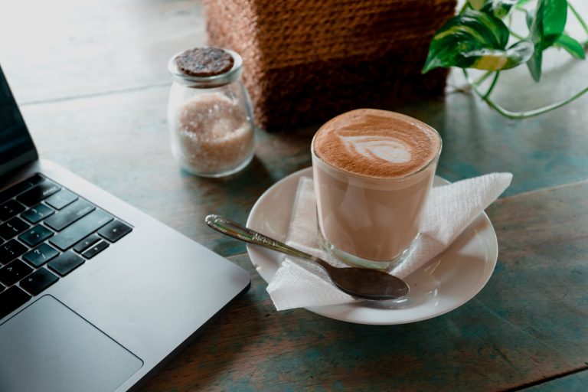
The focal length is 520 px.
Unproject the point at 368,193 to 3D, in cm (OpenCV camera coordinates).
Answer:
(6, 0, 44)

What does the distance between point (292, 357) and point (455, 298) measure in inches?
5.7

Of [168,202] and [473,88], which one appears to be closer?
[168,202]

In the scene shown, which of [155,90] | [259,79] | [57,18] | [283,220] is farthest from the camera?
[57,18]

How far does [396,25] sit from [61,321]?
0.53 m

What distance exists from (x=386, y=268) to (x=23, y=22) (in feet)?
2.81

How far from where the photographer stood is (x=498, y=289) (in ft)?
1.59

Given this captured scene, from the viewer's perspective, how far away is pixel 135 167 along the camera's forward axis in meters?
0.66

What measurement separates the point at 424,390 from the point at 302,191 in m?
0.25

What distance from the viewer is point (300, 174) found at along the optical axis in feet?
1.94

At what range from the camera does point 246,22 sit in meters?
0.64

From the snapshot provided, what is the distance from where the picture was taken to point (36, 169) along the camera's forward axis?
1.96ft

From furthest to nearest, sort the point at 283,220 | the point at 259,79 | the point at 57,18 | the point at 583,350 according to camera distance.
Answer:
the point at 57,18
the point at 259,79
the point at 283,220
the point at 583,350

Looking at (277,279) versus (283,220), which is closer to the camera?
(277,279)

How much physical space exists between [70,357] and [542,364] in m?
0.37

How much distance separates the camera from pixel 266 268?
1.55 ft

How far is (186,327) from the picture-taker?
43cm

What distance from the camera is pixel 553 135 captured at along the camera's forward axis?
69 cm

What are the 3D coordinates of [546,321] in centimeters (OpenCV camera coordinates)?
(22, 11, 46)

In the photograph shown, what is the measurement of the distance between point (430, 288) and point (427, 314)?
0.05m

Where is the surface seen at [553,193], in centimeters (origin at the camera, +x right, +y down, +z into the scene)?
(30, 0, 60)

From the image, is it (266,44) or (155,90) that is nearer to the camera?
(266,44)

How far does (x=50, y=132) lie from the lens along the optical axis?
28.4 inches
